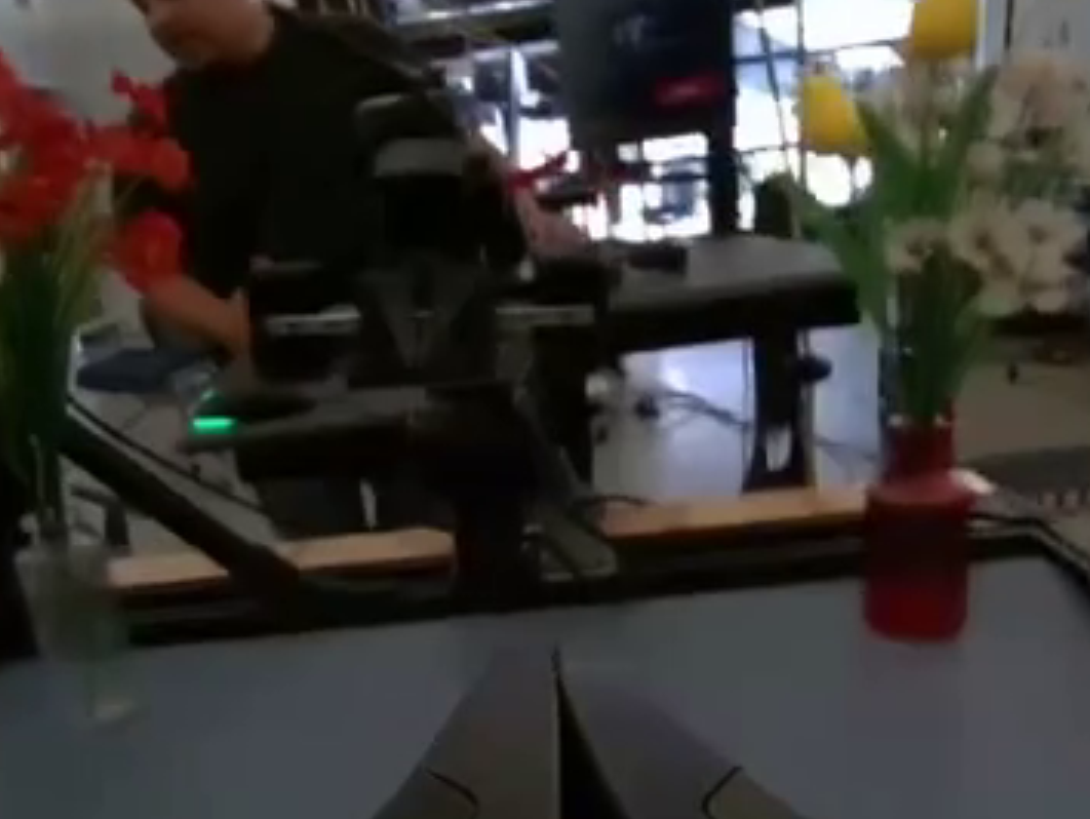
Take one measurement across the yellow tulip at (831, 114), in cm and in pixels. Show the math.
Physical size ≈ 3.9 cm
Edges: (828, 74), (835, 154)
Size in the image = √((835 − 828)² + (154 − 74)²) = 80 px
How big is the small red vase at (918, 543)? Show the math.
Physical size ≈ 12.8 cm
Edges: (915, 642), (923, 426)
Size in the image = √((923 − 915)² + (642 − 426)²) = 216 px
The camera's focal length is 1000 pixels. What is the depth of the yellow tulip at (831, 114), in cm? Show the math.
Depth = focal length × physical size / size in the image = 1000 × 3.9 / 80 = 48.8 cm
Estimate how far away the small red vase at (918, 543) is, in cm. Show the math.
Depth = focal length × physical size / size in the image = 1000 × 12.8 / 216 = 59.3 cm
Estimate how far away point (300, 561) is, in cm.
81.3
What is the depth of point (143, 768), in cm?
56.3
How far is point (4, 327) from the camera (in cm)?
50.3
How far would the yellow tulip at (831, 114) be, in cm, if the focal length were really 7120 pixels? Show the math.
Depth = focal length × physical size / size in the image = 7120 × 3.9 / 80 = 347.1 cm
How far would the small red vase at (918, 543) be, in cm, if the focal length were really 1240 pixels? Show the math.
Depth = focal length × physical size / size in the image = 1240 × 12.8 / 216 = 73.5 cm
